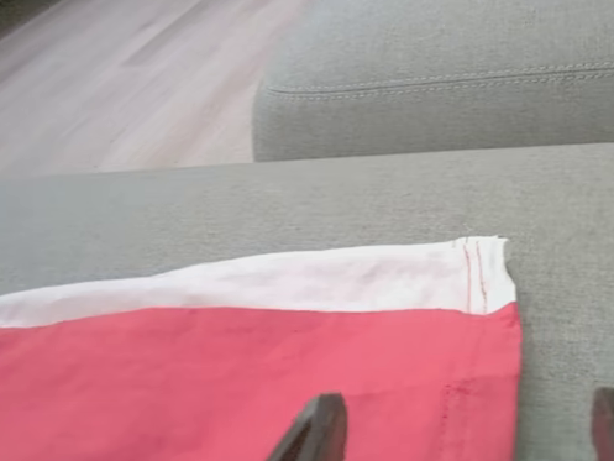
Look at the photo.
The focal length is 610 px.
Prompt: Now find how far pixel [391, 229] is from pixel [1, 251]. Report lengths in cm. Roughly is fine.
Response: About 21 centimetres apart.

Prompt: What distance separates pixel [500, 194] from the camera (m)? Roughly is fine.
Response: 0.27 metres or so.

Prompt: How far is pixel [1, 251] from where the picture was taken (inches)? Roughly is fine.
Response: Depth: 14 inches.

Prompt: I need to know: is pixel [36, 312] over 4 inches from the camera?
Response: yes

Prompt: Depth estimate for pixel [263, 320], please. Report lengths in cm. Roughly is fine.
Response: I'd say 20 centimetres.

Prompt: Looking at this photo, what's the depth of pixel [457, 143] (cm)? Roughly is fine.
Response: Close to 49 centimetres.

